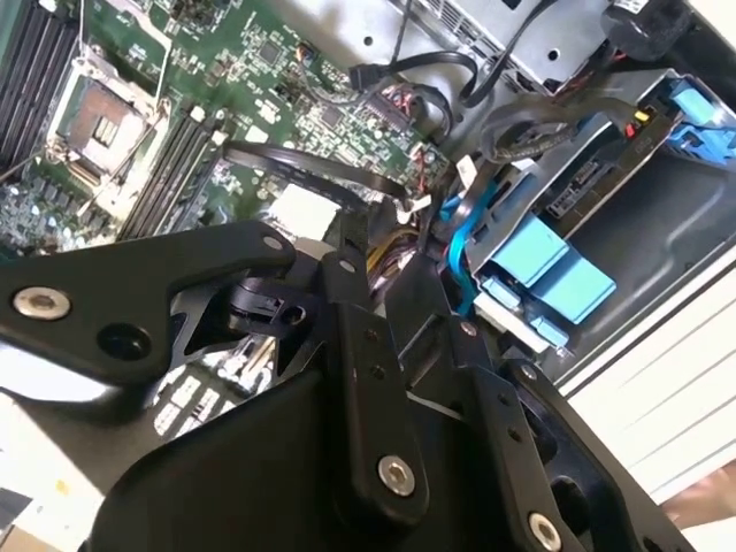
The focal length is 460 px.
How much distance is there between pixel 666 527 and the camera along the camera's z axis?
8.2 centimetres

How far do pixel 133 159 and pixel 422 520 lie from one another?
0.357 metres

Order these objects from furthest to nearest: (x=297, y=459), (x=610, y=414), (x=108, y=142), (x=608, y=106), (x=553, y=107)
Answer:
(x=610, y=414) > (x=108, y=142) > (x=608, y=106) > (x=553, y=107) > (x=297, y=459)

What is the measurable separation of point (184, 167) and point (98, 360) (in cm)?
30.5

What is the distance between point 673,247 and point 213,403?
1.193ft

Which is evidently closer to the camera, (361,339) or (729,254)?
(361,339)

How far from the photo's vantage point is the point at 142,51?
0.315m

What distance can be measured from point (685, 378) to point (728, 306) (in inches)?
2.83

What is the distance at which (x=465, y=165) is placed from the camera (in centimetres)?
27.3

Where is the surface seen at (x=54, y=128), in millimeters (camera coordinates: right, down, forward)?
(-237, -111, 342)

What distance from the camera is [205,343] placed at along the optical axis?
10.7 centimetres

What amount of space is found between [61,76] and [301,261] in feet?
1.076

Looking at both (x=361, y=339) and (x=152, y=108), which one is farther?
(x=152, y=108)

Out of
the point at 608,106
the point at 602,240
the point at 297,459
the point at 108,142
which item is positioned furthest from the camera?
the point at 108,142

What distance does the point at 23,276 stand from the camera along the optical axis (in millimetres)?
66

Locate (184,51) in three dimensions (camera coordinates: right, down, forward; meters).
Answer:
(-0.126, -0.155, 0.313)

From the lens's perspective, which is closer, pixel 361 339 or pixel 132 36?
pixel 361 339

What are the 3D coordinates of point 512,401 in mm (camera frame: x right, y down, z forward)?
(29, 25, 91)

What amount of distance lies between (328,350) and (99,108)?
337mm

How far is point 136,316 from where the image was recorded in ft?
0.231

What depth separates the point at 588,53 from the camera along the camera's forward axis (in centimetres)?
21.8

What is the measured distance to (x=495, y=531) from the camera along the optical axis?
65 mm

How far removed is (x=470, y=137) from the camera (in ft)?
1.059
